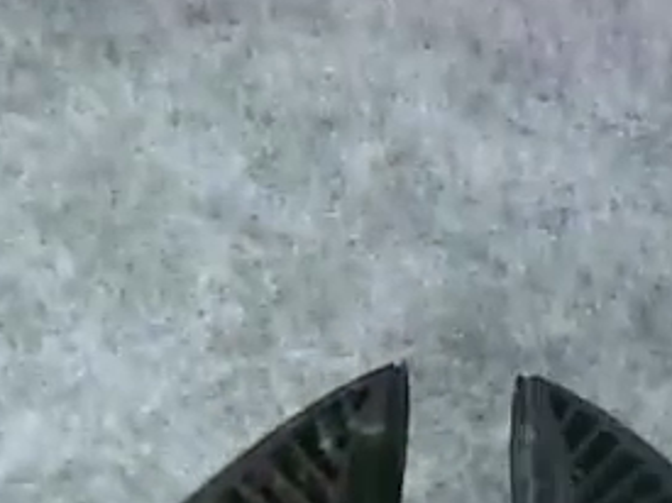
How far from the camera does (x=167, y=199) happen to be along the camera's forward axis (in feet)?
0.556

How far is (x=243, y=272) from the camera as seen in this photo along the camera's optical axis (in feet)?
0.547

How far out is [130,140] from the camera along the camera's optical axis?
0.562 feet

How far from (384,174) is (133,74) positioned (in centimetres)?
4.1

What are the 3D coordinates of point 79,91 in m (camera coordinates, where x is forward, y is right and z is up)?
(0.173, -0.038, 0.024)

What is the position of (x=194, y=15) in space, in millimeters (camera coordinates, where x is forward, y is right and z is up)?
(174, -21, 36)

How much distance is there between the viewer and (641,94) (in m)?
0.165

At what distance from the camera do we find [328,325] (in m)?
0.164

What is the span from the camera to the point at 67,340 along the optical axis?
167mm

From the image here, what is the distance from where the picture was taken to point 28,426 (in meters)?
0.166

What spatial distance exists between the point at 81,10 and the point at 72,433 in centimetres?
6.3

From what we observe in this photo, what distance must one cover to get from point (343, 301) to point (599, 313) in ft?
0.125

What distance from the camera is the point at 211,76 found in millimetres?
172

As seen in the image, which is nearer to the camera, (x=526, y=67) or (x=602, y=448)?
(x=602, y=448)

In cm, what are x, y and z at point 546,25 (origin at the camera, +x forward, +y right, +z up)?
(16.8, 3.2, 3.5)

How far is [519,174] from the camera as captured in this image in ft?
0.543

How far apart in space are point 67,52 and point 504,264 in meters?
0.073

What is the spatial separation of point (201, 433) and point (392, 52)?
0.063 meters

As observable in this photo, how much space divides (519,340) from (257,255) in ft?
0.133

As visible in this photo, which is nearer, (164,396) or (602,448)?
(602,448)
